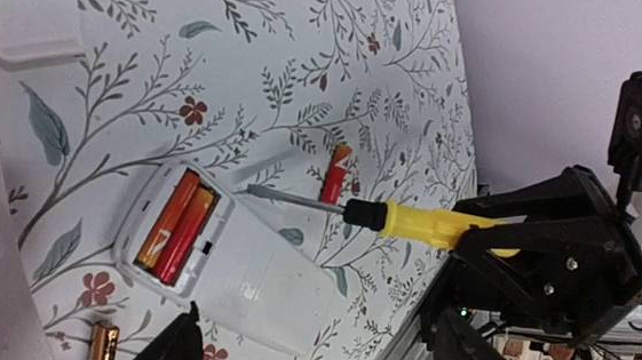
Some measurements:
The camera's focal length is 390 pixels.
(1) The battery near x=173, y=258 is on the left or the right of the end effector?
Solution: Left for the battery near x=173, y=258.
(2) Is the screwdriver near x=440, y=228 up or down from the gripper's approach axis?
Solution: Move the gripper down.
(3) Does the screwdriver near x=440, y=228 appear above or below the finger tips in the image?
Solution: The screwdriver near x=440, y=228 appears above the finger tips in the image.
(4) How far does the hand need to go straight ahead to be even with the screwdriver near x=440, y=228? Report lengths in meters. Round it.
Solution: Around 0.08 meters to go.
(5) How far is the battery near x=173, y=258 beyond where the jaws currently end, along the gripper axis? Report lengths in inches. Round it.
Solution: 2 inches along the approach axis.
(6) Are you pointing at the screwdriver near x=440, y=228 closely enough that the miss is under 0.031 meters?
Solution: no
